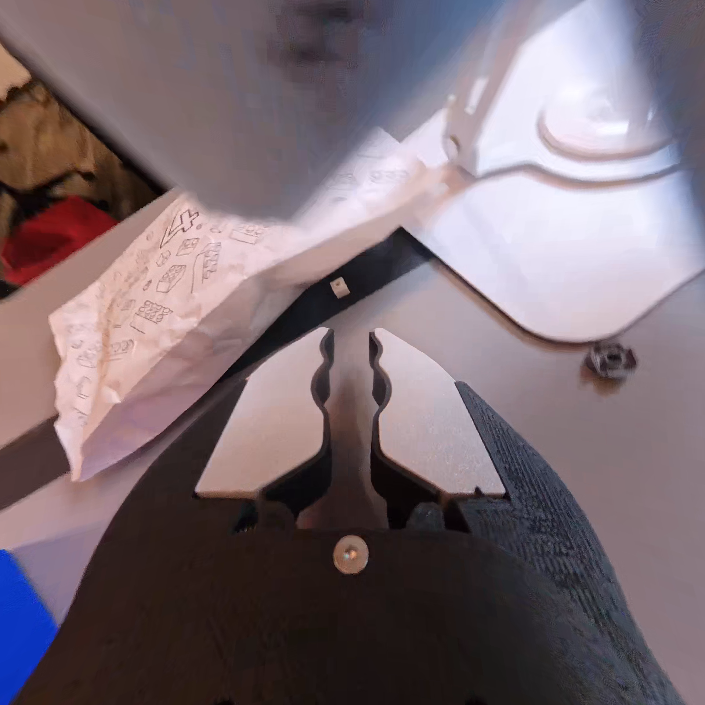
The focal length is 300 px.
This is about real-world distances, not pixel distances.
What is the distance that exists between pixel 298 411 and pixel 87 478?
18.9cm

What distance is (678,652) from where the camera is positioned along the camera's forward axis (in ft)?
0.305

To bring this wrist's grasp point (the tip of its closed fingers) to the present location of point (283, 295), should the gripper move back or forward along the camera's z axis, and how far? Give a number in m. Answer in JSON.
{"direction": "forward", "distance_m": 0.020}

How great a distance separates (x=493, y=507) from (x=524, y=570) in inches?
0.53

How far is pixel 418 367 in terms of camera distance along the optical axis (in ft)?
0.332

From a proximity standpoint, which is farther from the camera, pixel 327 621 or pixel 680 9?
pixel 680 9

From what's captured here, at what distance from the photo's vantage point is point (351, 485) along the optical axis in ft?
0.453

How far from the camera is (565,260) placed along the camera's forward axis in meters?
0.142

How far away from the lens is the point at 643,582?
0.100 metres

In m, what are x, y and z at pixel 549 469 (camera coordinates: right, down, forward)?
(0.046, 0.027, 0.068)

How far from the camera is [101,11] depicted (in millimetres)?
32

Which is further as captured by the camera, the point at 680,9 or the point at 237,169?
the point at 680,9

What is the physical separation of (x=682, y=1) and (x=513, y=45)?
170mm

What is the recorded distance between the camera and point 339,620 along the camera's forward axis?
1.68 inches

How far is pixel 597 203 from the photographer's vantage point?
146 millimetres

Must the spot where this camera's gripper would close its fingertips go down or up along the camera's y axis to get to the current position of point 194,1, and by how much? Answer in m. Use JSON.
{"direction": "up", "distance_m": 0.031}

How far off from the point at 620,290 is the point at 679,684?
0.136 meters

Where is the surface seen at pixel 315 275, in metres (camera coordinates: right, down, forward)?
(-0.020, -0.041, 0.156)

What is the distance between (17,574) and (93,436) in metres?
0.104

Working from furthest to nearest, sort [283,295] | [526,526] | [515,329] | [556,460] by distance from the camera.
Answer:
[283,295], [515,329], [556,460], [526,526]

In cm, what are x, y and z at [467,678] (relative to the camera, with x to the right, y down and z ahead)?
(1.5, 4.2, 3.8)

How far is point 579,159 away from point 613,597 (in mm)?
189

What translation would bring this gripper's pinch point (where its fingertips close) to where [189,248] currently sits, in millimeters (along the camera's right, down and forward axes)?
(-85, -46, 11)

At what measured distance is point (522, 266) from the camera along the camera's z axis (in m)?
0.147

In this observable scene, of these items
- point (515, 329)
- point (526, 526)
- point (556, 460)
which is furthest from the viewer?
point (515, 329)

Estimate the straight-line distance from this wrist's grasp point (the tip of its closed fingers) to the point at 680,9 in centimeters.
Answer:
26.1

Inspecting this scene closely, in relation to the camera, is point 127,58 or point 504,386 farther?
point 504,386
